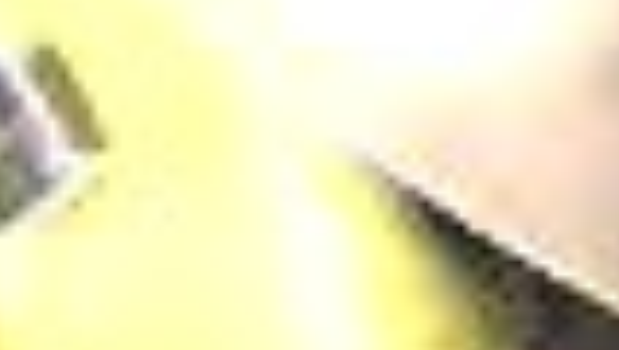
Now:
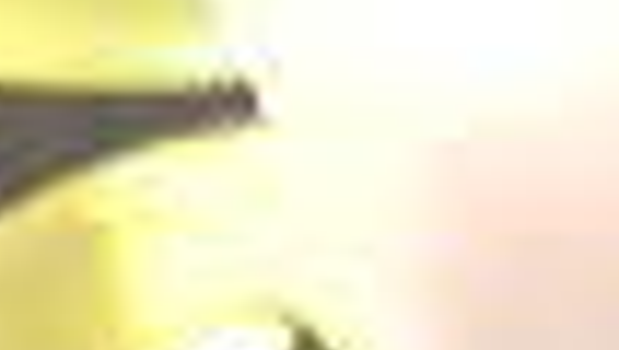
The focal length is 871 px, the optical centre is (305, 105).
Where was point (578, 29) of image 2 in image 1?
out of view
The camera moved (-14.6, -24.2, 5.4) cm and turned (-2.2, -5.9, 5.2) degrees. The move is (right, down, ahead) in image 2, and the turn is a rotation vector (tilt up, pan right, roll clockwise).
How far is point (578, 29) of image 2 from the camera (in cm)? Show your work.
Match in image 1: out of view, so can't triangulate
Depth ≈ 18.3 cm
